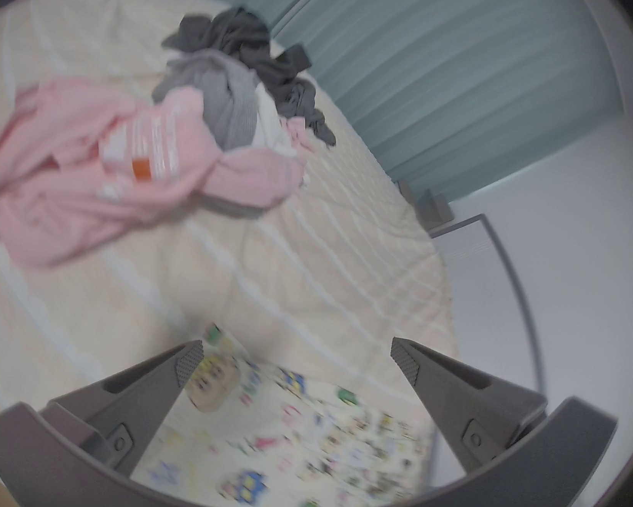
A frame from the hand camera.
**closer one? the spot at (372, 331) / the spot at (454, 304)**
The spot at (372, 331).

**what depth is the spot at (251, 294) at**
8.2 in.

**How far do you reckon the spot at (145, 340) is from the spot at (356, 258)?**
15.0 in.

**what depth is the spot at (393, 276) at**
21.7 in.

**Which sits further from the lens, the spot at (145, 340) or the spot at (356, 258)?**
The spot at (356, 258).

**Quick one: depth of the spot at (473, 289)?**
35.2 in.

